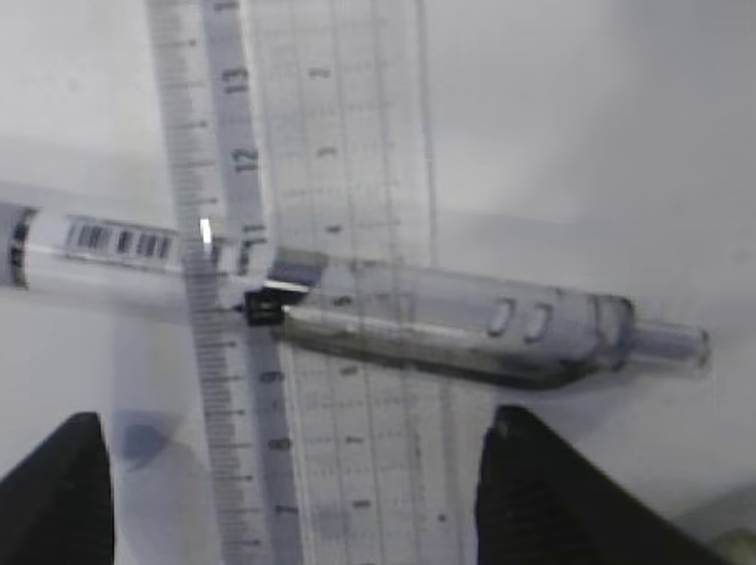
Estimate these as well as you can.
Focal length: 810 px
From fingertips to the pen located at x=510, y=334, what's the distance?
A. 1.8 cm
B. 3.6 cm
B

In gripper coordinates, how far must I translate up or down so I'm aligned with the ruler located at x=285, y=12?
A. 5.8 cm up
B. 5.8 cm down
A

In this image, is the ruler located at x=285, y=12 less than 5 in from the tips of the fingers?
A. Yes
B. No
A

